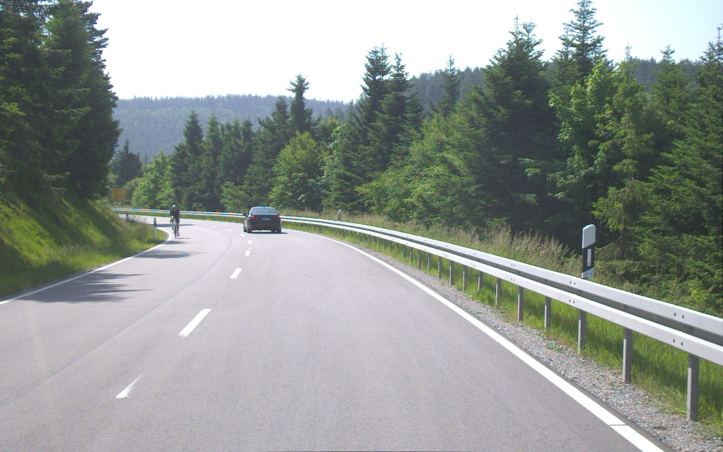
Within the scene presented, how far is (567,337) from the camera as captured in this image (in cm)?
1509

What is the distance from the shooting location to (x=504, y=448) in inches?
321

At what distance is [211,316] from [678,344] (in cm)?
908

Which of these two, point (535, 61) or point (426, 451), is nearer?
point (426, 451)

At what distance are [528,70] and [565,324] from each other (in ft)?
120

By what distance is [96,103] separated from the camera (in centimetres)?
5969

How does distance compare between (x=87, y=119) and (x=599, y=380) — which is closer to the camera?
(x=599, y=380)

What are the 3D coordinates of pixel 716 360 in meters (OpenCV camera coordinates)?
(2.44, 0.94, 8.79)

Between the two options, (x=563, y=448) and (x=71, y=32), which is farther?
(x=71, y=32)

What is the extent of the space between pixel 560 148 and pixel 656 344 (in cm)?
3856

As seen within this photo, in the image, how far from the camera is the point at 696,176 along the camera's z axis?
127ft

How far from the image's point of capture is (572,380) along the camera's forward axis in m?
11.3

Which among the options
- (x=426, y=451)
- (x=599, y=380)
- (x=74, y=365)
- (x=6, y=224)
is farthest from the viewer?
(x=6, y=224)

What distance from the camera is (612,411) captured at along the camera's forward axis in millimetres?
9545

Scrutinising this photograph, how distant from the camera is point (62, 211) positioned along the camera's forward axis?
47676mm

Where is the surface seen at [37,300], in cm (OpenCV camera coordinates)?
(-540, 132, 2166)

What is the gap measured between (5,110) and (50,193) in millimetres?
13762

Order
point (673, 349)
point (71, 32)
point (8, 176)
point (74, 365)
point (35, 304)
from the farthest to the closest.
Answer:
point (71, 32)
point (8, 176)
point (35, 304)
point (74, 365)
point (673, 349)

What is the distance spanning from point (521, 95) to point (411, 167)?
83.0ft

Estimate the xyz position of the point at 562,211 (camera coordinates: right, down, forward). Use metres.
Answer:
(8.10, -0.39, 51.28)

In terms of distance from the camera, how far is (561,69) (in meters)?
52.5

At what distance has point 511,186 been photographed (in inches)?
2031

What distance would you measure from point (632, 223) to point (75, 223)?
20222 mm
